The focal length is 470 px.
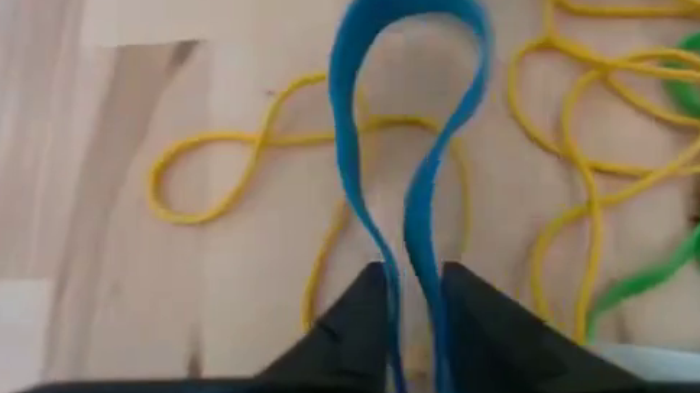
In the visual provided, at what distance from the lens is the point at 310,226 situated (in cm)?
12.9

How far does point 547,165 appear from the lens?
0.13m

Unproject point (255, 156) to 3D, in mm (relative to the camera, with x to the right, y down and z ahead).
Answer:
(-27, -11, 136)

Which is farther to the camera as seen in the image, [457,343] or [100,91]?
[100,91]

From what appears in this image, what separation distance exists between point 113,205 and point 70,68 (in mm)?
49

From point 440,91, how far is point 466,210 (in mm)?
36

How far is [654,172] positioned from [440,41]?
0.07 m

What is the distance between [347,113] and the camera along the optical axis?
0.439ft

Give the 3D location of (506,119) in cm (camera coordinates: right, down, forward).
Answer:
(4.4, -2.2, 13.1)

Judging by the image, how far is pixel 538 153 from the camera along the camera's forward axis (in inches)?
4.99

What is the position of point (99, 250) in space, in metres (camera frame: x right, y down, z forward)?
(-0.070, 0.015, 0.134)

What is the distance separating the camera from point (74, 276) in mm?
133

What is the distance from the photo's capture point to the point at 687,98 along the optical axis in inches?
4.88

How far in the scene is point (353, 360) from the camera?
0.06m

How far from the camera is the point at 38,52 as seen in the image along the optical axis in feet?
0.51

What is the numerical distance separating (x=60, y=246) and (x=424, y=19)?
12.4 cm

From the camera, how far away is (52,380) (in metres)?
0.13

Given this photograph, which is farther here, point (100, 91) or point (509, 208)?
point (100, 91)

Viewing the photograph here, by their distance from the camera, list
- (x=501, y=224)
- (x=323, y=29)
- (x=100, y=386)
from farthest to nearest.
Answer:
(x=323, y=29) > (x=501, y=224) > (x=100, y=386)

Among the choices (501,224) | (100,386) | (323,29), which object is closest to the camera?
(100,386)

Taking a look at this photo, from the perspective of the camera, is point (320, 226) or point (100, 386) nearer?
point (100, 386)

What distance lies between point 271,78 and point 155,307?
0.07 m
